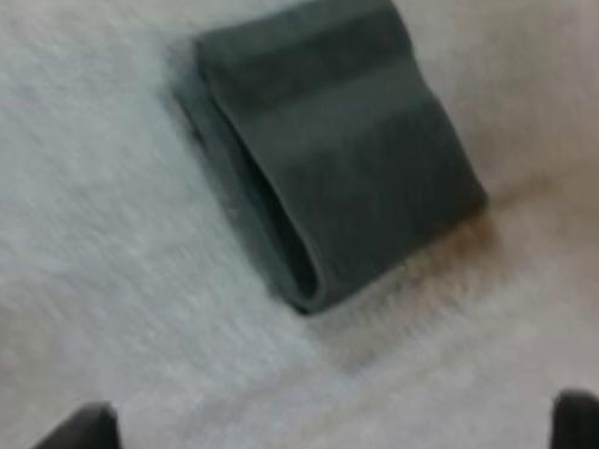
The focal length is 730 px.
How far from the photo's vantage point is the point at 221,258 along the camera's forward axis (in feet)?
1.16

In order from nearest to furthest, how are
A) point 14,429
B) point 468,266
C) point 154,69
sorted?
point 14,429 < point 154,69 < point 468,266

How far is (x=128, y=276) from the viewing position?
32.6 cm

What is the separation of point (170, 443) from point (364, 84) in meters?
0.22

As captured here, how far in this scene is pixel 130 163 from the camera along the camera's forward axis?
0.34 meters

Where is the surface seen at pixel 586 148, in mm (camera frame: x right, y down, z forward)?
(205, -54, 524)

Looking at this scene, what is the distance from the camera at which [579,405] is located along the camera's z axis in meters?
0.09

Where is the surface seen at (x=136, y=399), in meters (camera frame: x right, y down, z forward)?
(-0.070, 0.076, 0.314)

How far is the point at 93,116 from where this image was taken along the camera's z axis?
33.8cm

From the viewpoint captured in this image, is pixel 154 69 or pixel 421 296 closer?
pixel 154 69

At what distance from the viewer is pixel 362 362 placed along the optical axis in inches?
14.95

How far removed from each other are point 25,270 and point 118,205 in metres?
0.05

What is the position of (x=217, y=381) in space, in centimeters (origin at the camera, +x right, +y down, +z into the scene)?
(-3.8, 7.3, 33.5)

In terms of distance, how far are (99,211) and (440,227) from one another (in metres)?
0.19

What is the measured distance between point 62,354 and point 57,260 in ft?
0.13

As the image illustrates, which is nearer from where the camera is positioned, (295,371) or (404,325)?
(295,371)

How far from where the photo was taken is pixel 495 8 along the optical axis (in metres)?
0.51

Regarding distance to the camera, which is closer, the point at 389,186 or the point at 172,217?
the point at 172,217

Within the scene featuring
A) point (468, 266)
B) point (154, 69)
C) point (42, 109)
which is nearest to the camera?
point (42, 109)

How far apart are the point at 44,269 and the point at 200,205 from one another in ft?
0.26

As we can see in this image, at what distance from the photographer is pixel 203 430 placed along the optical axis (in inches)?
12.82

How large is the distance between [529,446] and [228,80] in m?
0.27

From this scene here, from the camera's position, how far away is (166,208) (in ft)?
1.13
